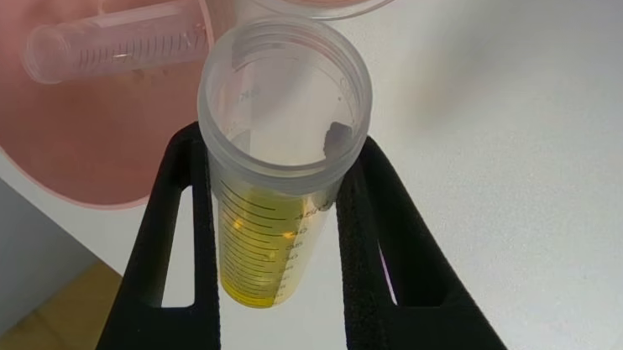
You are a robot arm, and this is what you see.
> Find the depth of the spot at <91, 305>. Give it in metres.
1.553m
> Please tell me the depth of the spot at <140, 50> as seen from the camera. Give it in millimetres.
251mm
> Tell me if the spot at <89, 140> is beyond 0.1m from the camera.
yes
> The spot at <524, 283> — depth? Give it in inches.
11.1in
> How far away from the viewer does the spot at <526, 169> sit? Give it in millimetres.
262mm
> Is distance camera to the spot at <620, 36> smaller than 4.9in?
no
